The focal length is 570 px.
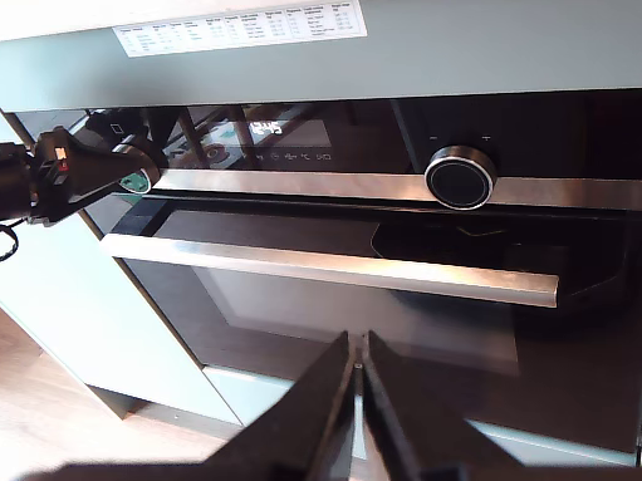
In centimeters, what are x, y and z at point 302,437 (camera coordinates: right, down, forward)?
(-0.3, 2.9, 8.6)

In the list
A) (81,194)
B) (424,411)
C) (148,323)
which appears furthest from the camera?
(148,323)

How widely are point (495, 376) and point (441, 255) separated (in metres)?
0.172

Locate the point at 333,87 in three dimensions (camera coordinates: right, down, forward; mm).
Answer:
(8, -96, 355)

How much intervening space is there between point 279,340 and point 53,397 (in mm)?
1025

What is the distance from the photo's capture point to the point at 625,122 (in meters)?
0.298

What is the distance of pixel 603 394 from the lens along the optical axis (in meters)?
0.491

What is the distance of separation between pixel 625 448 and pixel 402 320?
0.833 ft

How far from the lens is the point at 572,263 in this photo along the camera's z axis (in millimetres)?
390

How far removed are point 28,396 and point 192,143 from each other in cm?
128.1

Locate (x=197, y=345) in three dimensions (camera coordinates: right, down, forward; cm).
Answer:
(-16.6, 14.3, 78.8)

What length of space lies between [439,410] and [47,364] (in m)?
1.646

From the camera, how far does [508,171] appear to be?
1.170 ft

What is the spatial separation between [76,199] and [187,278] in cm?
16.3

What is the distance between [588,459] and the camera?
575mm

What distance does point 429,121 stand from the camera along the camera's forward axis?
35.0cm

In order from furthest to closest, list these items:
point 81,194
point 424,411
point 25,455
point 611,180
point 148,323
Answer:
point 25,455 → point 148,323 → point 81,194 → point 611,180 → point 424,411

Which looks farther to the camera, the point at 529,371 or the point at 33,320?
the point at 33,320

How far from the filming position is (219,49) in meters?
0.366

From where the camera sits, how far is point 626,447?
544 millimetres

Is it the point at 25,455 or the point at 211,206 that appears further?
the point at 25,455

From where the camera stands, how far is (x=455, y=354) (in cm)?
53.4

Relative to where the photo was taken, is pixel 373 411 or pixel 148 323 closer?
pixel 373 411
